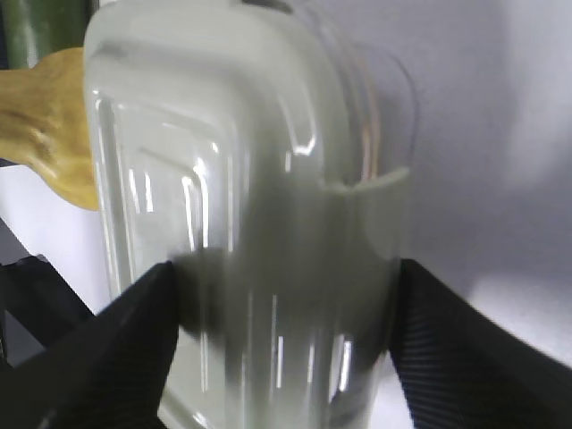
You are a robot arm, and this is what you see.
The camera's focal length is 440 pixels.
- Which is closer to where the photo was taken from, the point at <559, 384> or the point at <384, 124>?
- The point at <559, 384>.
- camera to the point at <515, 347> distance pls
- 7.8 centimetres.
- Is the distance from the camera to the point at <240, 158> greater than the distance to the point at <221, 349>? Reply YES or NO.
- NO.
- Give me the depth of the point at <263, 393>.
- 10.4 centimetres.
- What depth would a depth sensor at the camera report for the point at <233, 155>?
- 8.7 centimetres.
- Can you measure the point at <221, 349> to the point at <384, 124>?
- 7.9 centimetres.
